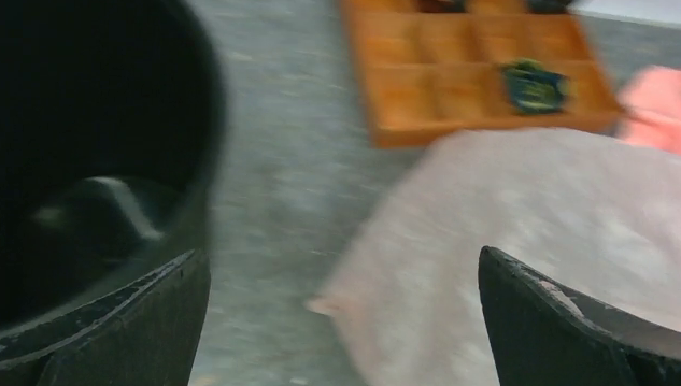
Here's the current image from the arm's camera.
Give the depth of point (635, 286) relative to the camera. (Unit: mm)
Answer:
268 millimetres.
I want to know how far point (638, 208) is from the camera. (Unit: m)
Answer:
0.268 metres.
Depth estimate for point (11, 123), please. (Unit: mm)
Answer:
373 millimetres.
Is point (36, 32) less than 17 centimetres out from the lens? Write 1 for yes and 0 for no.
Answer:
0
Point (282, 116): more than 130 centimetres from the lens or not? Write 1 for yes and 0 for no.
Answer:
0
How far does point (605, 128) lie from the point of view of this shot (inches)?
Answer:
25.1 inches.
